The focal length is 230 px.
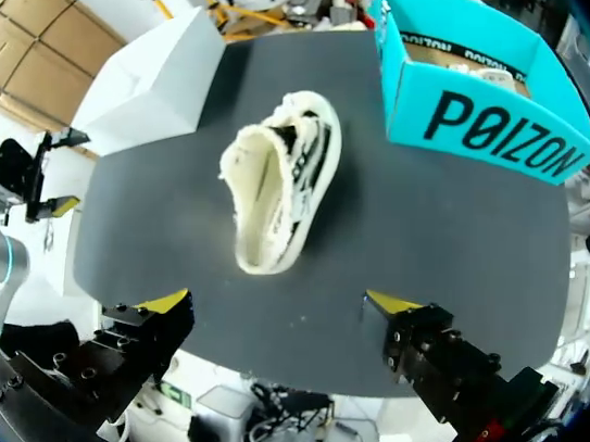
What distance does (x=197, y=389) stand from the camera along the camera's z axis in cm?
100.6

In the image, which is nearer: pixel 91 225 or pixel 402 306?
pixel 402 306

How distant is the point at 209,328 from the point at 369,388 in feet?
0.823

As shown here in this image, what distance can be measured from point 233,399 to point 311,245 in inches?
37.91

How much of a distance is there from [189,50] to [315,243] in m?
0.430

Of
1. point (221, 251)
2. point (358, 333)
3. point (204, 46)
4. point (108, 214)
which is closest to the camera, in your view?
point (358, 333)

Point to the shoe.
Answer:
[278, 180]

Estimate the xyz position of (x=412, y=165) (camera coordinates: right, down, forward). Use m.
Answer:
(0.169, -0.077, 0.293)

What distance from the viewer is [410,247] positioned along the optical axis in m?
0.273

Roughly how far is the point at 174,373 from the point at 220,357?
122.5 cm

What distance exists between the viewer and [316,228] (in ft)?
1.000

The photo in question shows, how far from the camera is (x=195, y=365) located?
1038mm

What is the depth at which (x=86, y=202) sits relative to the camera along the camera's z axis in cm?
45.5

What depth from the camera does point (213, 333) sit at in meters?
0.303

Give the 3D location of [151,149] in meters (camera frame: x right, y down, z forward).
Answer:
(-0.310, -0.156, 0.415)

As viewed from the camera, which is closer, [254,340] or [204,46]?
[254,340]

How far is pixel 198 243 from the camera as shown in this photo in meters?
0.338

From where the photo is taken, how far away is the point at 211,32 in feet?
1.233
